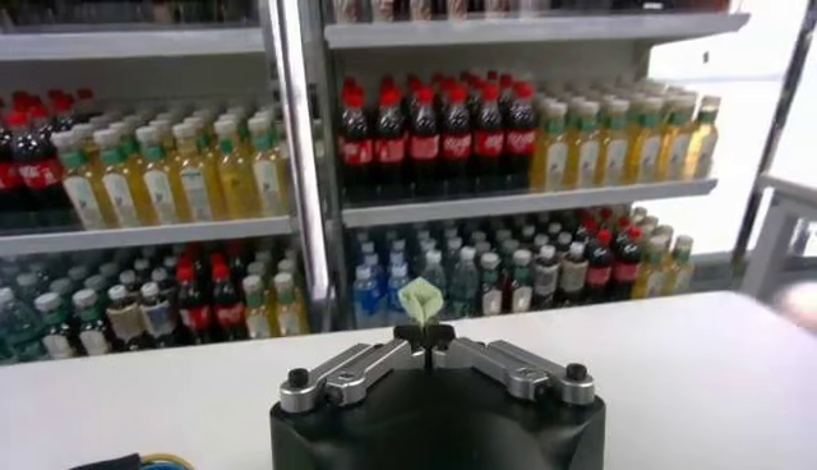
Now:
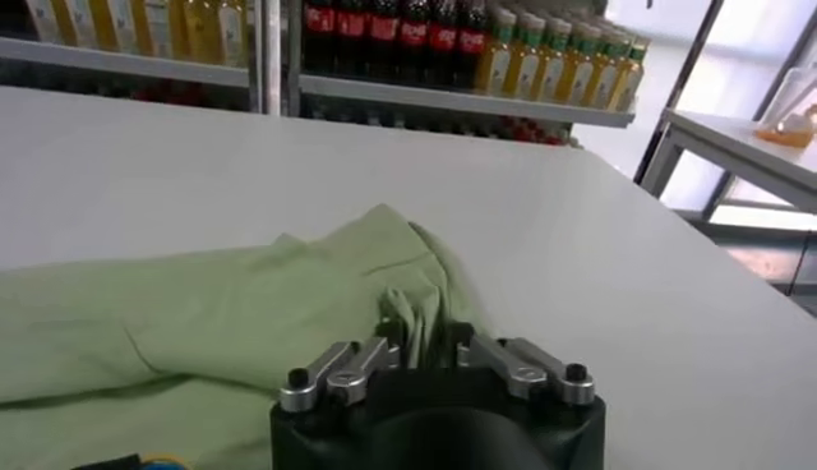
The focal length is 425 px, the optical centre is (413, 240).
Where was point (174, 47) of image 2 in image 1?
[212, 209]
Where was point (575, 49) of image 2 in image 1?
[636, 124]
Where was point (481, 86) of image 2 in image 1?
[539, 183]
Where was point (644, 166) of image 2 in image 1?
[746, 231]
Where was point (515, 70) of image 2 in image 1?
[574, 160]
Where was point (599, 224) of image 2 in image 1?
out of view
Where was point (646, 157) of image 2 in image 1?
[747, 221]
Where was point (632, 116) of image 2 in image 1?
[715, 181]
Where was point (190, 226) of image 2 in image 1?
out of view
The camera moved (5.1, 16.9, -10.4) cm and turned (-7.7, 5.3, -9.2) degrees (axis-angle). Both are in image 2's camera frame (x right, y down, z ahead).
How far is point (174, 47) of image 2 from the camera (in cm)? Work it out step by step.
Match in image 1: (212, 209)
Lens distortion: small
Without the rotation = (212, 209) rotated by (7.7, -5.3, 9.2) degrees = (169, 110)
Disparity in y = 110 - 47 = 63 px
Pixels from centre = 110 - 240 = -130 px
Depth = (focal length * move down - pixels from centre * move ahead) / disparity = (425 * 16.9 - (-130) * (-10.4)) / 63 = (7182.5 - 1352) / 63 = 5830.5 / 63 = 92.5 cm
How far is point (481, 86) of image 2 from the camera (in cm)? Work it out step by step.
Match in image 1: (539, 183)
Lens distortion: small
Without the rotation = (539, 183) rotated by (7.7, -5.3, 9.2) degrees = (512, 144)
Disparity in y = 144 - 86 = 58 px
Pixels from centre = 144 - 240 = -96 px
Depth = (focal length * move down - pixels from centre * move ahead) / disparity = (425 * 16.9 - (-96) * (-10.4)) / 58 = (7182.5 - 998.4) / 58 = 6184.1 / 58 = 106.6 cm
